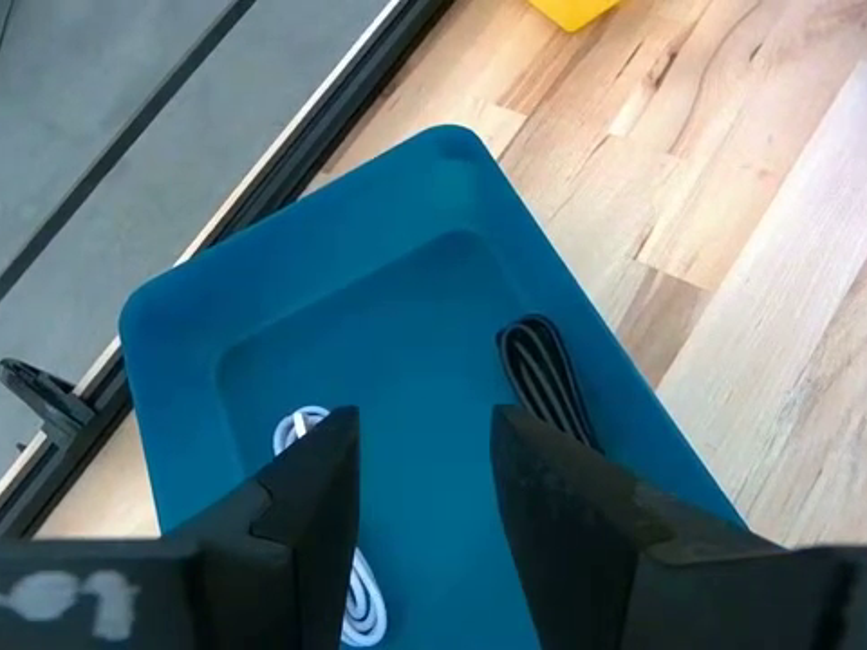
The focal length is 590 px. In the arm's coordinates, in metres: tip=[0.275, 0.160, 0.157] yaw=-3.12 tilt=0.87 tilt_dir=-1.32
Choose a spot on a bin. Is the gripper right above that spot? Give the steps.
Bin: at (340, 291)
Going straight down, the gripper lands at: (502, 548)
Error right in the image ≈ -0.073 m
Error up in the image ≈ 0.136 m
Image right, in the arm's axes = (cos(yaw), sin(yaw)) = (cos(-3.12), sin(-3.12)) = (-1.000, -0.022)
Image up, in the arm's axes = (-sin(yaw), cos(yaw)) = (0.022, -1.000)
Move = error right × image right + error up × image up = -0.073 × (-1.000, -0.022) + 0.136 × (0.022, -1.000) = (0.076, -0.134) m
Goal = tip + move = (0.275, 0.160) + (0.076, -0.134) = (0.351, 0.026) m
Distance to move = √(0.076² + (-0.134)²) = 0.154 m
Lined up (within 0.02 m)? 0.154 ≥ 0.02, so no
